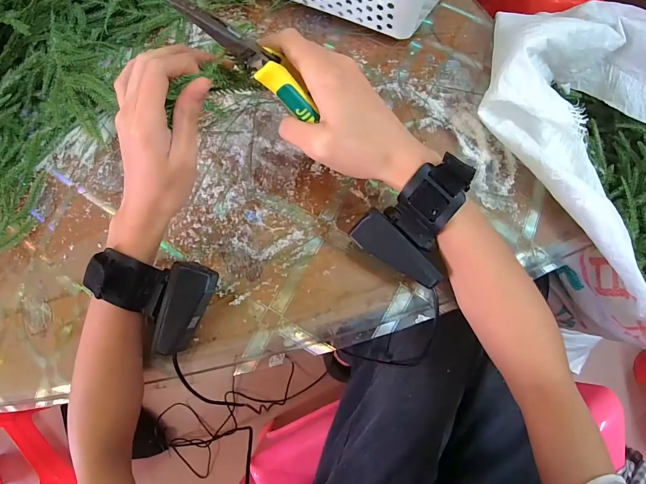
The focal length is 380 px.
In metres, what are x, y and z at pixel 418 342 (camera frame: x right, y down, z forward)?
(0.096, 0.098, 0.354)

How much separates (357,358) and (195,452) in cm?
53.6

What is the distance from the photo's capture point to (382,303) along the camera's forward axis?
293mm

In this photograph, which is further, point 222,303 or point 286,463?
point 286,463

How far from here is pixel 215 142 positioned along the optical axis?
1.064 feet

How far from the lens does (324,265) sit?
0.294m

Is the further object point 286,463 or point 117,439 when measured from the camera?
point 286,463

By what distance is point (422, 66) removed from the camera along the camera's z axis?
13.56 inches

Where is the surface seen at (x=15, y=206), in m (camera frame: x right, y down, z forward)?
(-0.336, -0.045, 0.312)

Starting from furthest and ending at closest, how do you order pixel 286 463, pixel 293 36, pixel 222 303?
1. pixel 286 463
2. pixel 222 303
3. pixel 293 36

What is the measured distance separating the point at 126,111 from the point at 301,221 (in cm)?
16.0

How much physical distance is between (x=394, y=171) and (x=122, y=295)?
19.8 centimetres

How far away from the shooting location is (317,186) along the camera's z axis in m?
0.310

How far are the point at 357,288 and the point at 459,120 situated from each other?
183 millimetres

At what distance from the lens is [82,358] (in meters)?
0.224

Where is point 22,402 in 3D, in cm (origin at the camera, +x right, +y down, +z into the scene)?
(-30.1, 16.3, 26.4)

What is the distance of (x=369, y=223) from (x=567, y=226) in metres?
0.203

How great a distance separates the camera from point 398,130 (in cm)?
23.0

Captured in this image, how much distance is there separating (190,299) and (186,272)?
1.9cm

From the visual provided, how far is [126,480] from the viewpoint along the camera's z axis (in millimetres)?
211

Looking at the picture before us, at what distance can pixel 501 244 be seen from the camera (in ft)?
0.818

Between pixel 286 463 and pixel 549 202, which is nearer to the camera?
pixel 549 202

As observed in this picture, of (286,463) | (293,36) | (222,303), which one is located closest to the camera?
(293,36)
